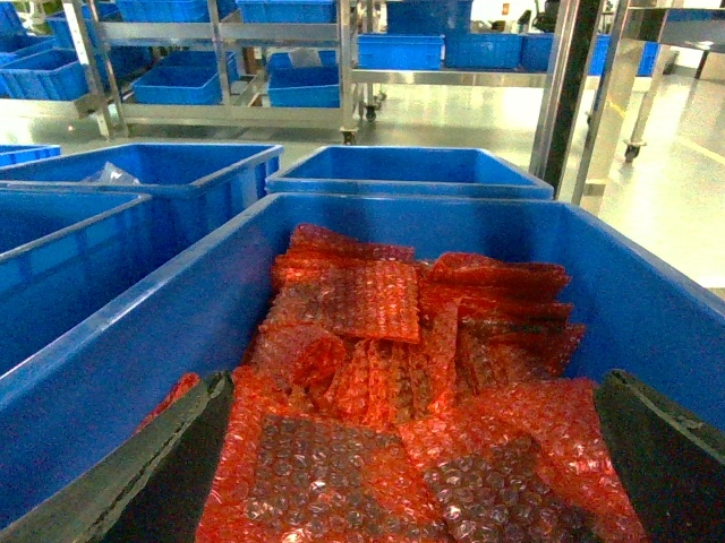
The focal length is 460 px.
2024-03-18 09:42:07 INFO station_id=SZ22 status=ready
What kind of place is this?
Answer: a warehouse or industrial workspace
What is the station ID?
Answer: SZ22
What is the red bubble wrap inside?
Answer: a blue bin
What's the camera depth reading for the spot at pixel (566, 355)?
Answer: 42.5 centimetres
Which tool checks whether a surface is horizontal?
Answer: a spirit level
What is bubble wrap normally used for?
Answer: protecting items during packing
